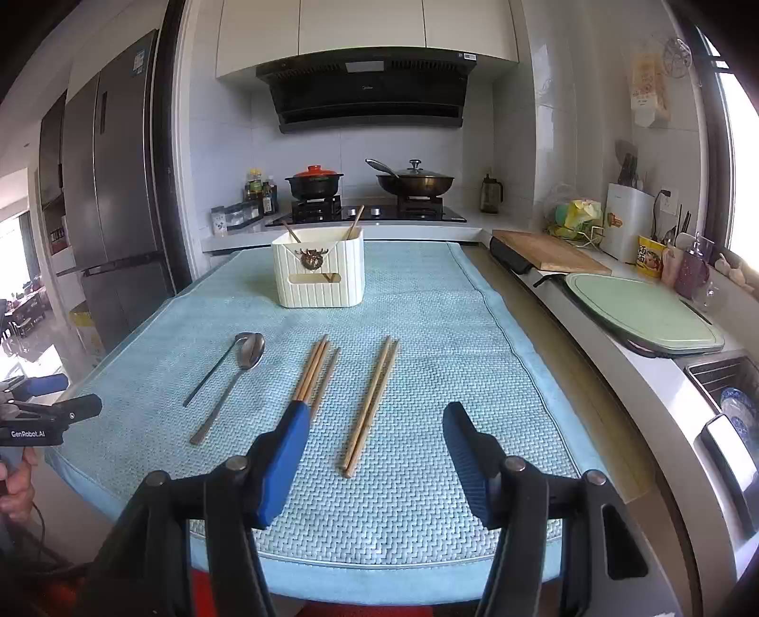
Input: Say how far the orange lid at (314,170) is from the black gas stove at (409,209). Measure in inches.
Output: About 17.1 in
Input: Order the utensil holder at (320,271) and the orange lid at (314,170) by distance to the camera: which is closest?
Output: The utensil holder
Input: To pick up the utensil holder at (320,271), how wide is it across in inches?
Output: About 6.4 in
